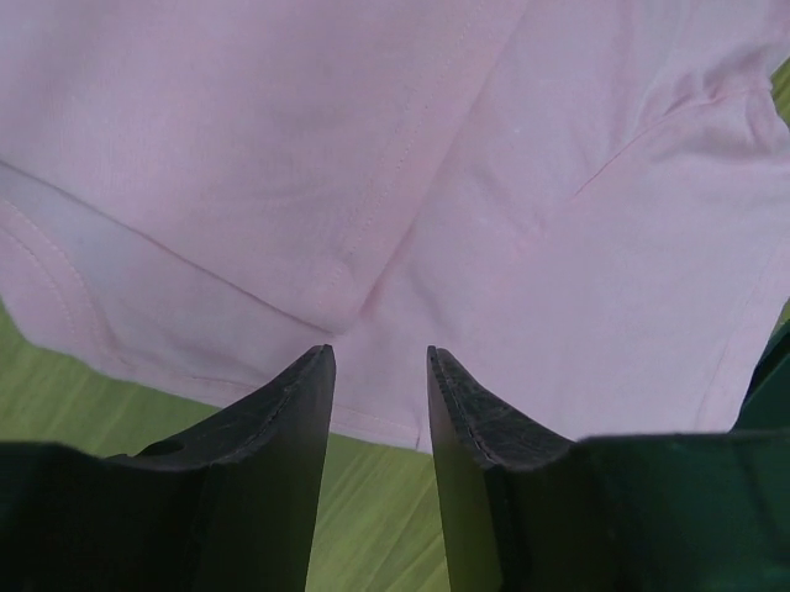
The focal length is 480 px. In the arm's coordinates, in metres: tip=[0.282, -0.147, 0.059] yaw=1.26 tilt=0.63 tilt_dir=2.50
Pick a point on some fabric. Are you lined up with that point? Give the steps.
Fabric: at (536, 188)
Where the gripper would land if lowered vertically: (356, 311)
Offset right in the picture ≈ 0.075 m
Offset up in the picture ≈ 0.046 m
Picture right, in the arm's axes = (cos(yaw), sin(yaw)) = (cos(1.26), sin(1.26)) = (0.306, 0.952)
Picture up, in the arm's axes = (-sin(yaw), cos(yaw)) = (-0.952, 0.306)
Move = offset right * picture right + offset up * picture up = 0.075 * (0.306, 0.952) + 0.046 * (-0.952, 0.306) = (-0.021, 0.085) m
Goal = tip + move = (0.282, -0.147) + (-0.021, 0.085) = (0.261, -0.062) m
Length of the move = sqrt((-0.021)^2 + 0.085^2) = 0.088 m
Lined up (within 0.02 m)? 0.088 >= 0.02, so no
